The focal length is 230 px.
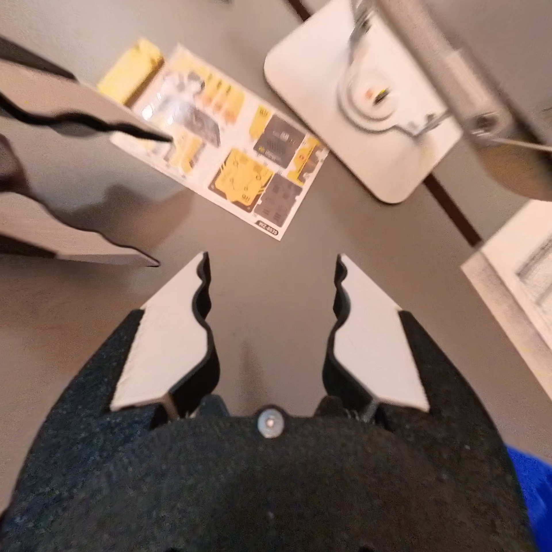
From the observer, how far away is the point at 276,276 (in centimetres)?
24.7

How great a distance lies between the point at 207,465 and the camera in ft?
0.149

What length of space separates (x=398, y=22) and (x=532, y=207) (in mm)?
324

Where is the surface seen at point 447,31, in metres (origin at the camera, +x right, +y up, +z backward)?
(0.097, 0.138, -0.131)

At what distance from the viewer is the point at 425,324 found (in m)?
0.273

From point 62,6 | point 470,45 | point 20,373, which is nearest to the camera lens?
point 470,45

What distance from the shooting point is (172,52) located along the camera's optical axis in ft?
0.804

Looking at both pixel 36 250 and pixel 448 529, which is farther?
pixel 36 250

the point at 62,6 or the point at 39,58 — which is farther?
the point at 62,6

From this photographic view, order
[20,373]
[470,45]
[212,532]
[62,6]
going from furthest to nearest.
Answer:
[62,6], [20,373], [470,45], [212,532]

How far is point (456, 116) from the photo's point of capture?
0.143 meters

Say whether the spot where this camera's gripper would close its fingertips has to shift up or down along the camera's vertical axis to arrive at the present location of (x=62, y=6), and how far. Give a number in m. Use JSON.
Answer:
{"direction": "up", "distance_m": 0.252}

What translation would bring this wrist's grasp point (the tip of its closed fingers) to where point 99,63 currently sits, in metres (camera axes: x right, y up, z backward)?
(-0.176, 0.198, -0.079)

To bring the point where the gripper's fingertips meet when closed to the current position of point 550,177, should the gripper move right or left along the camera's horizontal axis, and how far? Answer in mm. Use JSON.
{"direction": "right", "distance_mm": 158}

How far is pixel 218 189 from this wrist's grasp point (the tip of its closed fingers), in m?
0.133

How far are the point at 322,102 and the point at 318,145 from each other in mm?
50

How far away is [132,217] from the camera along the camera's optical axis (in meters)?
0.227

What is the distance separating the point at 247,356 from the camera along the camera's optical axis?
23.5 cm

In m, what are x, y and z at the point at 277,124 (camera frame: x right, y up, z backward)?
(0.002, 0.170, -0.260)

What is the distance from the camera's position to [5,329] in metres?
0.202

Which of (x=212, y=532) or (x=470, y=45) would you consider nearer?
(x=212, y=532)

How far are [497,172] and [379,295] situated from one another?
13.4cm

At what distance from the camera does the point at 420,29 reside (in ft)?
0.444

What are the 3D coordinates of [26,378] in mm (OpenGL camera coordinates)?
(-217, -89, -202)

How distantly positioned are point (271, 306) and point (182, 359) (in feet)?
0.575

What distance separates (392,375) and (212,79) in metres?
0.321

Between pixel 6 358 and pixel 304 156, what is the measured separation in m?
0.342
